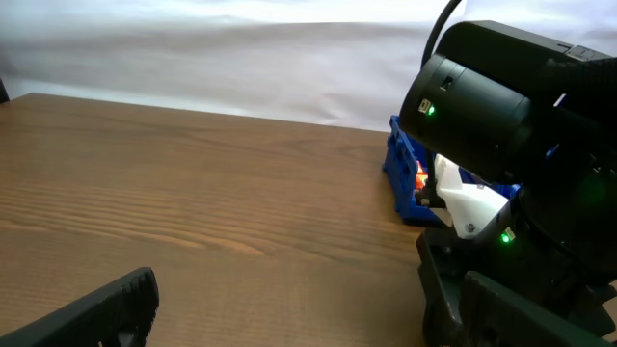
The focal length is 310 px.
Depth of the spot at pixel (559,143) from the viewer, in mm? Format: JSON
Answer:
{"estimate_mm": 137}
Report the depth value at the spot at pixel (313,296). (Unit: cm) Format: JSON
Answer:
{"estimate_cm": 28.6}
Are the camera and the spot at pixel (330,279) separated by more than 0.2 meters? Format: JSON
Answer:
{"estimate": true}
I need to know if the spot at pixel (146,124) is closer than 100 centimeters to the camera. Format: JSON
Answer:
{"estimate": true}
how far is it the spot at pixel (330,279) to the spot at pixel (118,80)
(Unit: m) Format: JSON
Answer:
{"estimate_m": 0.564}
